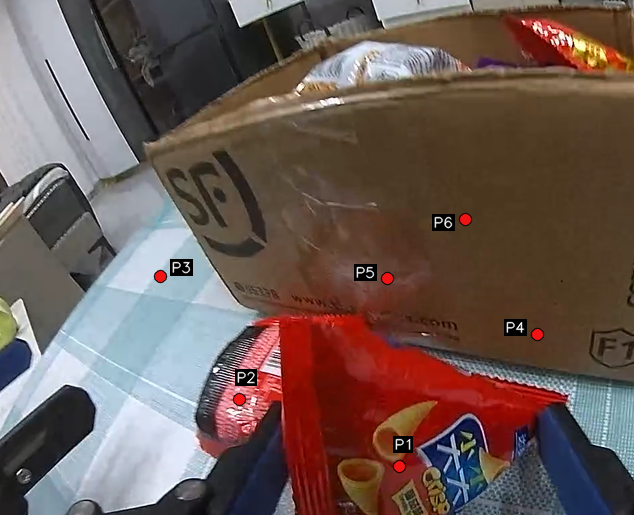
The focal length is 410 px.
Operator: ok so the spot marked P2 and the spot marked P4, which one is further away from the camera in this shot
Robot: the spot marked P2
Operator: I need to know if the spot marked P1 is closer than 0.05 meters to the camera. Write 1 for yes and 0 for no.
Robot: 0
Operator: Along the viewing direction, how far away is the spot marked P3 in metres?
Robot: roughly 0.319 meters
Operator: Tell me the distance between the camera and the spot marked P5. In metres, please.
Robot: roughly 0.134 meters
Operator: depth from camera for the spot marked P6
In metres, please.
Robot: roughly 0.100 meters
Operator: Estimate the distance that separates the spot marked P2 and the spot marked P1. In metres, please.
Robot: roughly 0.071 meters
